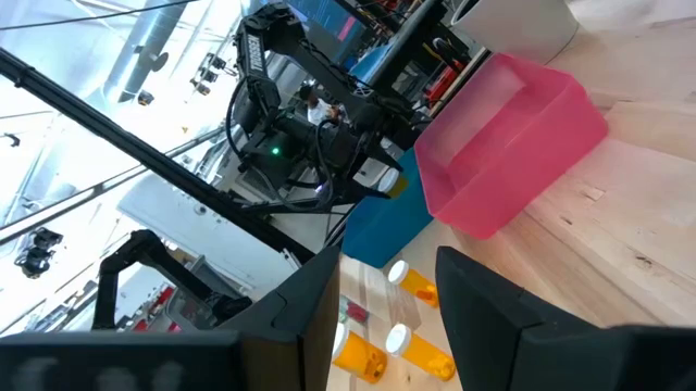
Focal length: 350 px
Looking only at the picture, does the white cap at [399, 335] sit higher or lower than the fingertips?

lower

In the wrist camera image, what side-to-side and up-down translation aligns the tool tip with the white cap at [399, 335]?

right 1.4 in; down 6.8 in

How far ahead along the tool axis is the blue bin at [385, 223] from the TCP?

15.7 in

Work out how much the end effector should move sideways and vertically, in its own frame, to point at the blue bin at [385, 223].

right 1.8 in; down 6.9 in

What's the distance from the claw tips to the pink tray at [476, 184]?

11.1 in

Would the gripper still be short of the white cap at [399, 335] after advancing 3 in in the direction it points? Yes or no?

yes

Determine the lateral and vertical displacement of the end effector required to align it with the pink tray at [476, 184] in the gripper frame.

right 4.8 in; down 2.4 in

